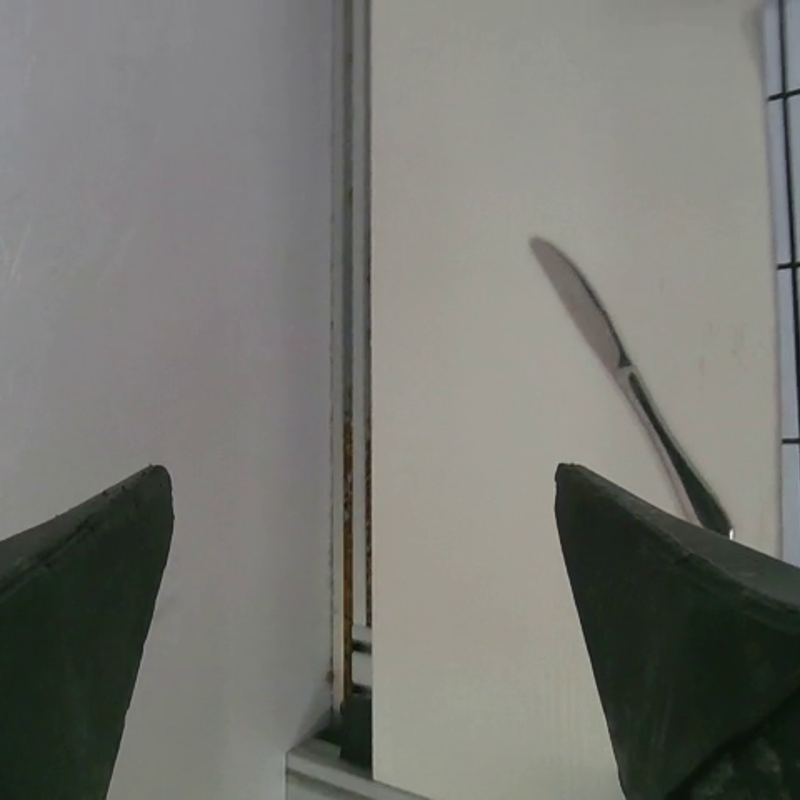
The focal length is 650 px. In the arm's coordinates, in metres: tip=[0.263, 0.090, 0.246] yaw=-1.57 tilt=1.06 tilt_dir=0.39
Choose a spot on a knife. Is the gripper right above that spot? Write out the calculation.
Knife: at (702, 504)
Where the gripper would land: (613, 459)
Gap right in the picture ≈ 0.042 m
Gap up in the picture ≈ -0.022 m
Picture right, in the arm's axes = (cos(yaw), sin(yaw)) = (cos(-1.57), sin(-1.57)) = (0.001, -1.000)
Picture up, in the arm's axes = (-sin(yaw), cos(yaw)) = (1.000, 0.001)
Move = gap right * picture right + gap up * picture up = 0.042 * (0.001, -1.000) + (-0.022) * (1.000, 0.001) = (-0.022, -0.042) m
Target = tip + move = (0.263, 0.090) + (-0.022, -0.042) = (0.241, 0.048) m
Distance to move = sqrt((-0.022)^2 + (-0.042)^2) = 0.047 m
Lined up (within 0.02 m)? 0.047 >= 0.02, so no
